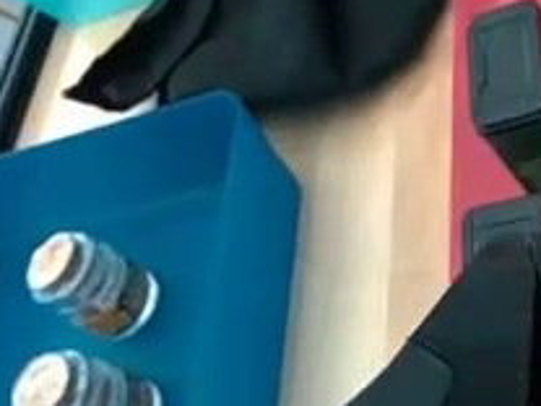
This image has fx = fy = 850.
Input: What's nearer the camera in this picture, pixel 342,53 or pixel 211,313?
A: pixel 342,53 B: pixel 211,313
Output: B
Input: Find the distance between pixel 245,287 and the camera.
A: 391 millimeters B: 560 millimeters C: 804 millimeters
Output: A
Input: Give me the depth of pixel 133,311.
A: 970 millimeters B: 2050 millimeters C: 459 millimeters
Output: C
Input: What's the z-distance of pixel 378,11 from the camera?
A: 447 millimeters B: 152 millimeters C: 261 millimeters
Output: A
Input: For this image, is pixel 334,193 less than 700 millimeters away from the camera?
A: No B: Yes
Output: B
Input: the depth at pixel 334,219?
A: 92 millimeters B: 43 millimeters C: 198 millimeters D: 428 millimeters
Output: D
